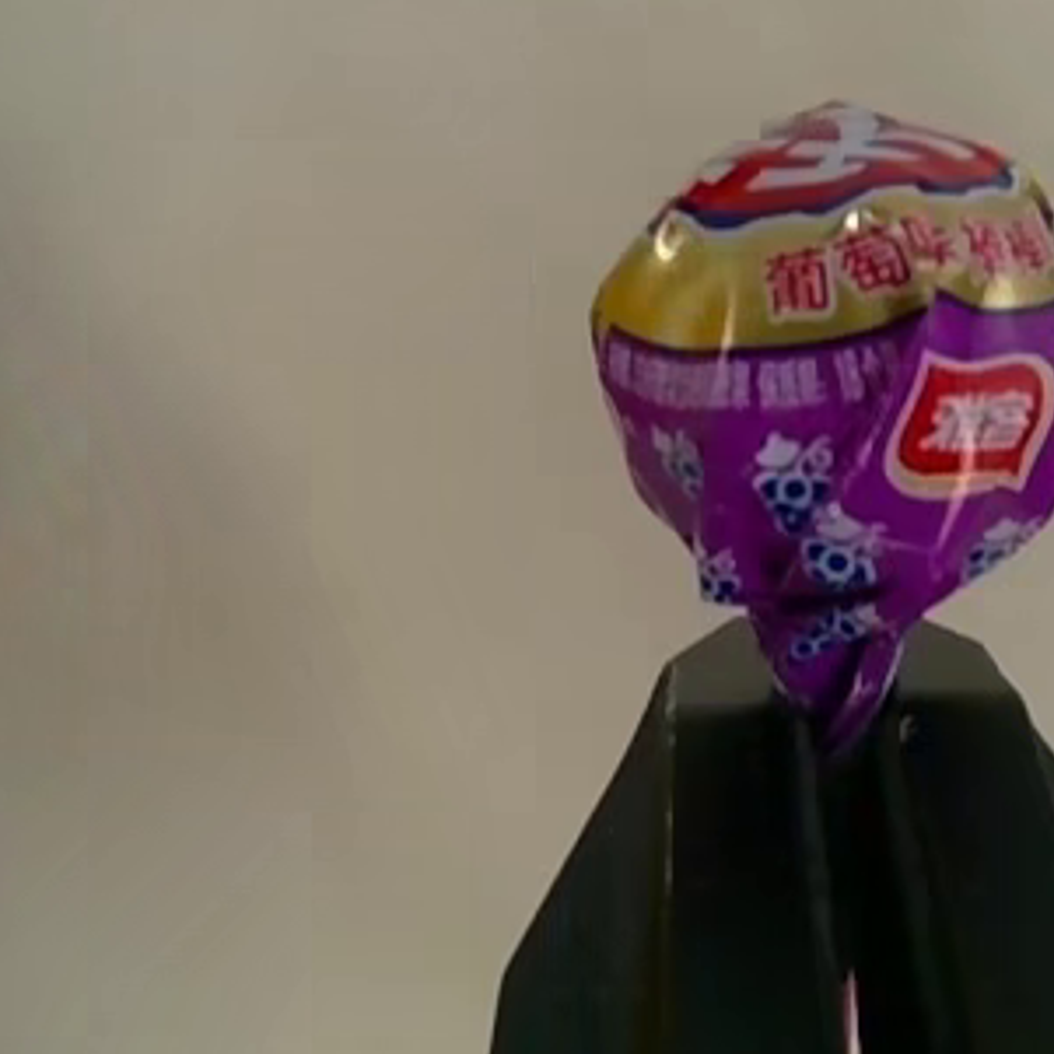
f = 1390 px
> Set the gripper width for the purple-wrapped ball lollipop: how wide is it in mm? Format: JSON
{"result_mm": 31}
